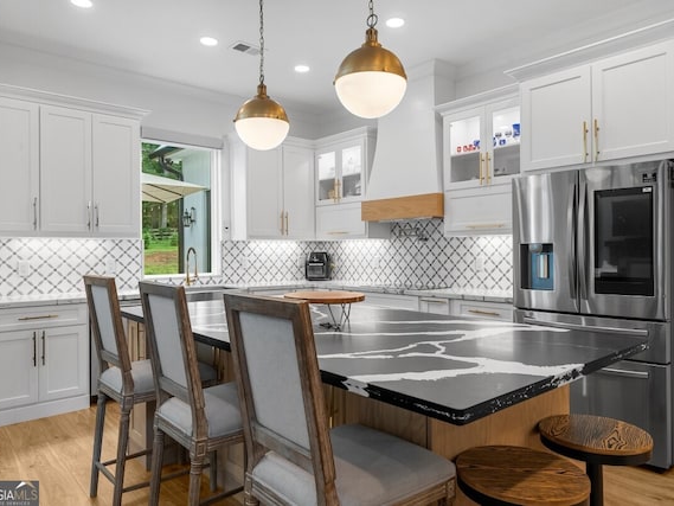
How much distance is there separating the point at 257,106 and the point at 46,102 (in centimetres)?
222

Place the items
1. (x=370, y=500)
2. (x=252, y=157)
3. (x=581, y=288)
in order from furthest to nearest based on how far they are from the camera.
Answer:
(x=252, y=157)
(x=581, y=288)
(x=370, y=500)

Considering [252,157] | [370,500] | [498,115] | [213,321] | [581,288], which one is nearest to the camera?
[370,500]

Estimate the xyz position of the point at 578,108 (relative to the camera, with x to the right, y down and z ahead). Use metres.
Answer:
(1.50, -0.90, 3.15)

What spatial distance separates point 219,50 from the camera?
415 cm

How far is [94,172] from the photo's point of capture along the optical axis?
420cm

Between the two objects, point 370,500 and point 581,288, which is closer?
point 370,500

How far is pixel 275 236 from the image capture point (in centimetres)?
536

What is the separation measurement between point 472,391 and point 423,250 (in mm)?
3770

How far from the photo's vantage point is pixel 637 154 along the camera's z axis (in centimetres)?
291

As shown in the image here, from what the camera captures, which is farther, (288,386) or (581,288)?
(581,288)

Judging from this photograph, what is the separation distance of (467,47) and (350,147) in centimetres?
158

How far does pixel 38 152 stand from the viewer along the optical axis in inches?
155

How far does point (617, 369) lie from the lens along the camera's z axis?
292 cm

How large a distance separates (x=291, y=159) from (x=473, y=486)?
4573 mm

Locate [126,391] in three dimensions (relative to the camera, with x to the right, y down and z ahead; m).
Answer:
(-0.95, 0.62, 2.30)

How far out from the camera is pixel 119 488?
231 centimetres

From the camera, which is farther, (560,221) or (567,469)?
(560,221)

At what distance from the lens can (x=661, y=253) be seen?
2.74 meters

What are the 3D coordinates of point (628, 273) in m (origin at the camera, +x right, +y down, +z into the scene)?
(1.65, 0.11, 2.86)

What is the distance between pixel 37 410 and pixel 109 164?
1.99m

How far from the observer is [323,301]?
2114 millimetres

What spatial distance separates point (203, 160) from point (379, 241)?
205 cm
